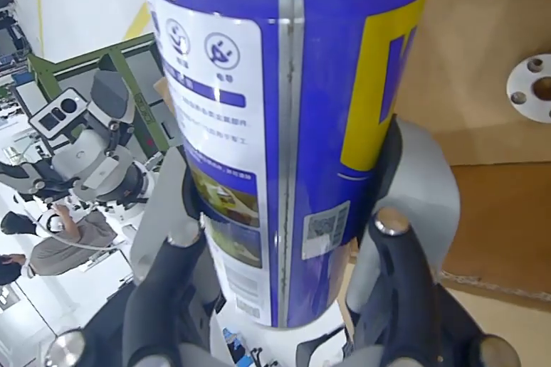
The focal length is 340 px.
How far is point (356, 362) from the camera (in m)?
0.061
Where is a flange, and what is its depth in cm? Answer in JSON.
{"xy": [548, 89], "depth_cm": 25.4}
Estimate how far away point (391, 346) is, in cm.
6.3
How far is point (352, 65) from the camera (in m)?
0.070
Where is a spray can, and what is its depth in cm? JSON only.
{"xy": [284, 84], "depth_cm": 6.9}
